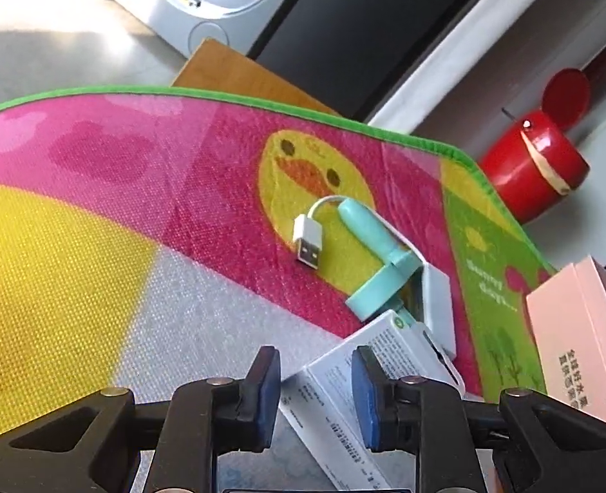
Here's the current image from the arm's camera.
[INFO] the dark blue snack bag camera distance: can't see any dark blue snack bag
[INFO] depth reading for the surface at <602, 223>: 154.8cm
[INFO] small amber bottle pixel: no small amber bottle in view
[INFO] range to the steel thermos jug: not found
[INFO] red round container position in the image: <538, 166>
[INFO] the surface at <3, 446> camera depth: 6.5cm
